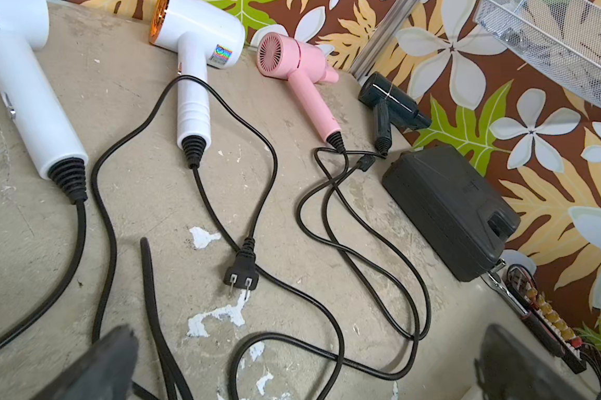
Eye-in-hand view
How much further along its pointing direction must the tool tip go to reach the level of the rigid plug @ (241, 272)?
about 0.155 m
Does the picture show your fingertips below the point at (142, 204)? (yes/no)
yes
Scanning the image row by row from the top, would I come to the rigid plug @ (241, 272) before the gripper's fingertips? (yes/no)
yes
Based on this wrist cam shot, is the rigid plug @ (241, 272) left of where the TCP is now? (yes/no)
yes
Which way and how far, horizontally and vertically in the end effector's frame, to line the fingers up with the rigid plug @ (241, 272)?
left by 0.059 m, down by 0.130 m
